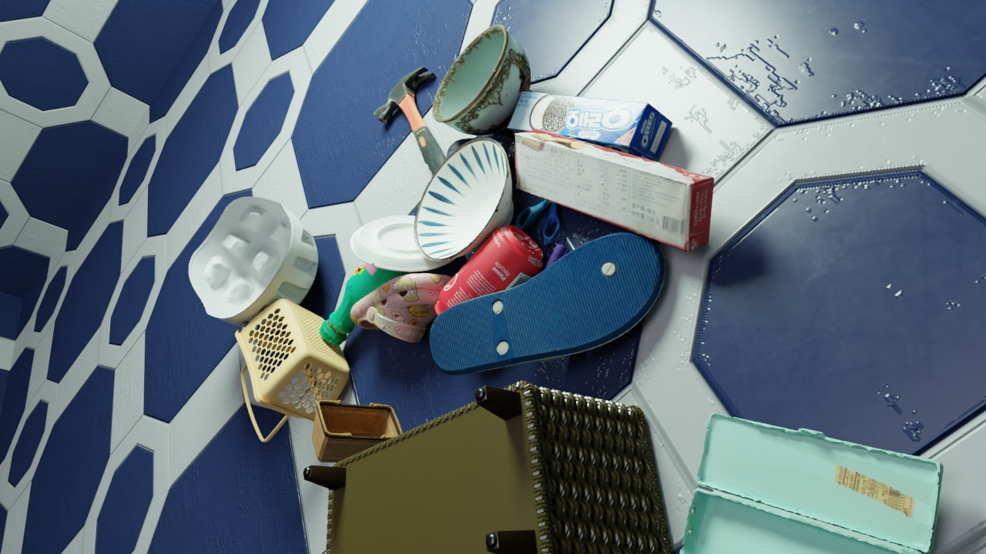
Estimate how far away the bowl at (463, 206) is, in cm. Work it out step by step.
Edges: (465, 143), (465, 255)
True size parallel to the image plane ≈ 14.9 cm
Size in the image = 255 − 143 = 112 px
Focal length ≈ 710 px
Distance from the camera = focal length × true size / size in the image = 710 × 14.9 / 112 = 94.5 cm
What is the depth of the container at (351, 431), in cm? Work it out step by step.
Edges: (312, 431), (402, 431)
True size parallel to the image plane ≈ 12.1 cm
Size in the image = 402 − 312 = 90 px
Distance from the camera = focal length × true size / size in the image = 710 × 12.1 / 90 = 95.5 cm
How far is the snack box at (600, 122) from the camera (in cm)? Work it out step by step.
Edges: (517, 104), (669, 135)
True size parallel to the image plane ≈ 19.3 cm
Size in the image = √((669 − 517)² + (135 − 104)²) = 155 px
Distance from the camera = focal length × true size / size in the image = 710 × 19.3 / 155 = 88.4 cm
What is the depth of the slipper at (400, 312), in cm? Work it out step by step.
Edges: (351, 317), (451, 277)
True size parallel to the image plane ≈ 15.0 cm
Size in the image = √((451 − 351)² + (317 − 277)²) = 108 px
Distance from the camera = focal length × true size / size in the image = 710 × 15.0 / 108 = 98.6 cm
